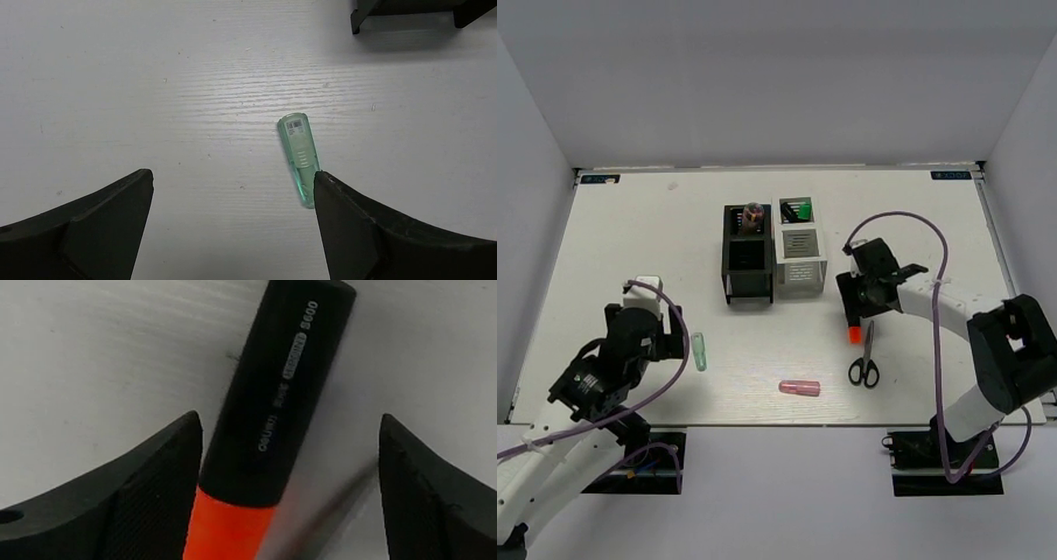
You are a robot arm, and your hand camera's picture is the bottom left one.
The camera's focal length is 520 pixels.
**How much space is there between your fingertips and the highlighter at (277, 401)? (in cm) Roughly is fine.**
1 centimeter.

